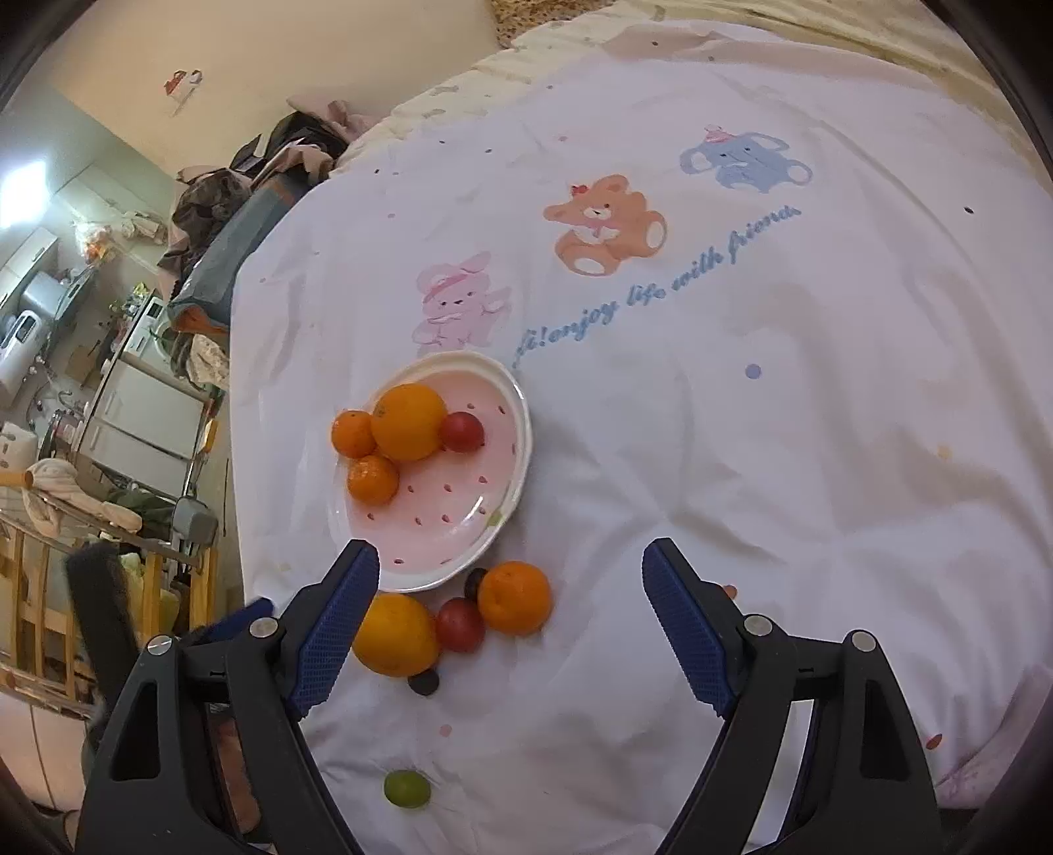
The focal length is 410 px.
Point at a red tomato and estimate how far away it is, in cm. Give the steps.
Position in the image: (462, 431)
Opposite edges: (440, 432), (485, 432)
Size in pixels = 485 - 440 = 45 px
Physical size ≈ 3.4 cm
Distance from the camera = focal length * physical size / size in pixels = 410 * 3.4 / 45 = 31.0 cm
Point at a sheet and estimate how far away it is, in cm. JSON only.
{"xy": [724, 461], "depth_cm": 20.3}
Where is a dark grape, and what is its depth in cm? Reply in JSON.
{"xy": [423, 683], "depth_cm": 24.0}
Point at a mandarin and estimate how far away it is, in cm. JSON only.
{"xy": [514, 597], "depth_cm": 21.4}
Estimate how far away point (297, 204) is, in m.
0.64
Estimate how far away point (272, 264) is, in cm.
53.0
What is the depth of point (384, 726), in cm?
23.1
